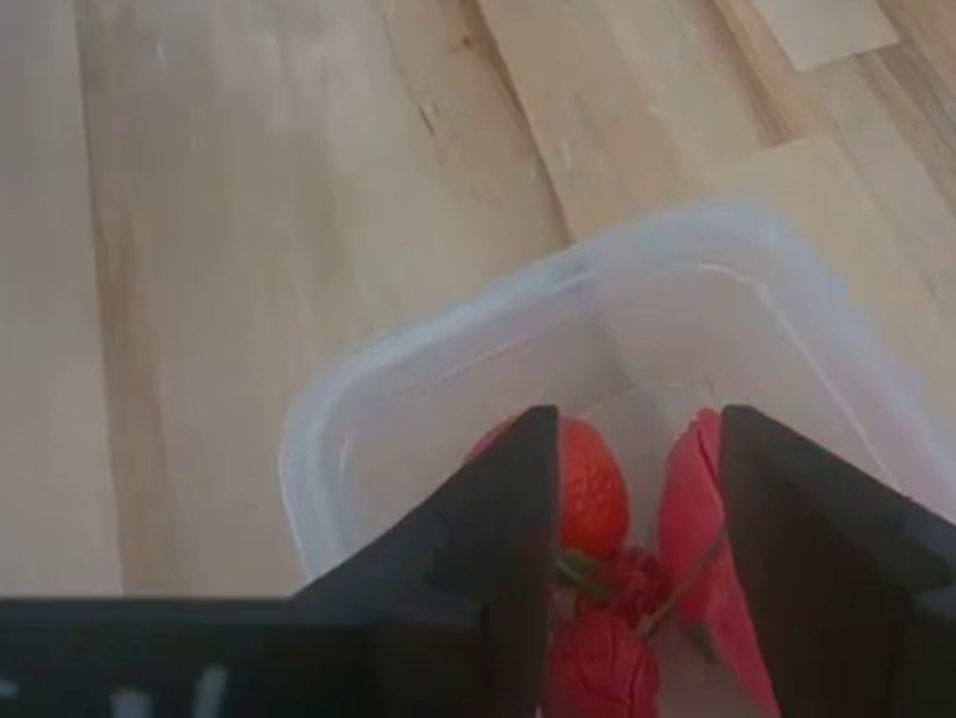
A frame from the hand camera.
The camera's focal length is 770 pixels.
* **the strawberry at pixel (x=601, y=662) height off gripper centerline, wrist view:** 5.8 centimetres down
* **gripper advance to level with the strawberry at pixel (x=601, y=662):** 1.4 centimetres
